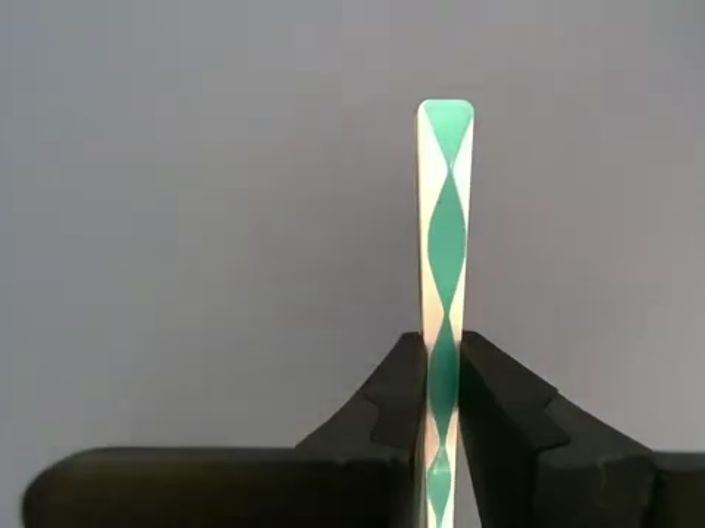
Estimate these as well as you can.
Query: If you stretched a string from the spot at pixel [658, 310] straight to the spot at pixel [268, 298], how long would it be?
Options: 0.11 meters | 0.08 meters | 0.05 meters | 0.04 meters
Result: 0.11 meters
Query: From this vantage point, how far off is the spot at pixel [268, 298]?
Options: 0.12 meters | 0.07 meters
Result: 0.12 meters
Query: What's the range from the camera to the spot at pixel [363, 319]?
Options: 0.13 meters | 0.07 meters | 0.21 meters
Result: 0.13 meters
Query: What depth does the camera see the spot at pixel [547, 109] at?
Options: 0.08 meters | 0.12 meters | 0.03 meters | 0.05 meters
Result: 0.12 meters
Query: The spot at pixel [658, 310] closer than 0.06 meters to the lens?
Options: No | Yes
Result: No
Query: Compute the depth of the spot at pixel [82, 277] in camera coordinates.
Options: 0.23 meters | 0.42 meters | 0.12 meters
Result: 0.12 meters
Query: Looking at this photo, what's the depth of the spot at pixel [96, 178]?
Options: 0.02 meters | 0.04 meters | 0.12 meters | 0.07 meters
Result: 0.12 meters
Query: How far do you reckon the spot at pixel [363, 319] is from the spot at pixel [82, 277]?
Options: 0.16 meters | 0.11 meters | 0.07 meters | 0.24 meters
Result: 0.07 meters
